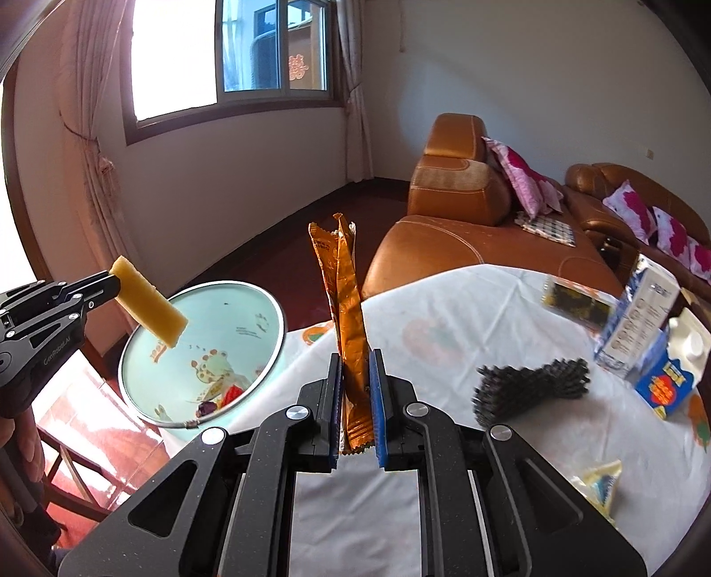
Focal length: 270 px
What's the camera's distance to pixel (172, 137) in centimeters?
88.2

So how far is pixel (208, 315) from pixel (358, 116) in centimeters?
232.1

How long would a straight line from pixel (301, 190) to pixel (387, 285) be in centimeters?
137.6

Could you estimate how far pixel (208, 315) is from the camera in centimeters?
36.9

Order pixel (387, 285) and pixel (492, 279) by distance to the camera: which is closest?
pixel (492, 279)

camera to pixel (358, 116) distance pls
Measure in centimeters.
205.3

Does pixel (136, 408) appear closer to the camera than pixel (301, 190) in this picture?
Yes.

